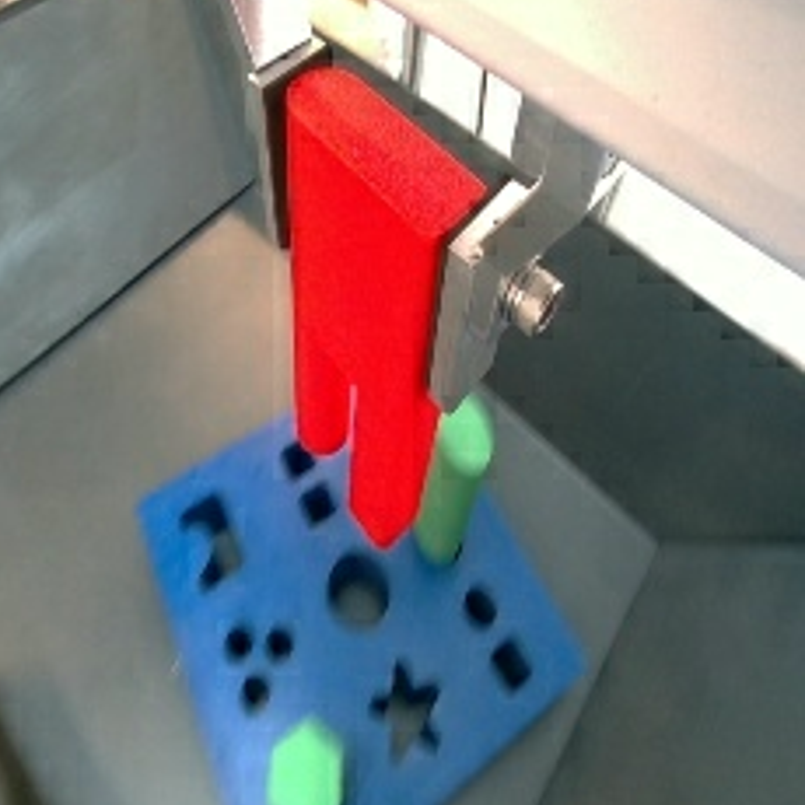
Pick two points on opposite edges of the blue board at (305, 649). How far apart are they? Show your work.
Physical size ≈ 22.8 cm
Edges: (196, 712), (509, 533)
Apparent size = √((509 - 196)² + (712 - 533)²) = 361 px
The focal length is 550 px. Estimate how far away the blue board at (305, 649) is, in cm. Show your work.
Distance = focal length · physical size / apparent size = 550 · 22.8 / 361 = 34.7 cm
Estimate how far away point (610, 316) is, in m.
0.394
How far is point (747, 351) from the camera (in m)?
0.340
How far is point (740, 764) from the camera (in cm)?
30.1
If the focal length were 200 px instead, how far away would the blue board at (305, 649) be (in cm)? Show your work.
Distance = focal length · physical size / apparent size = 200 · 22.8 / 361 = 12.6 cm
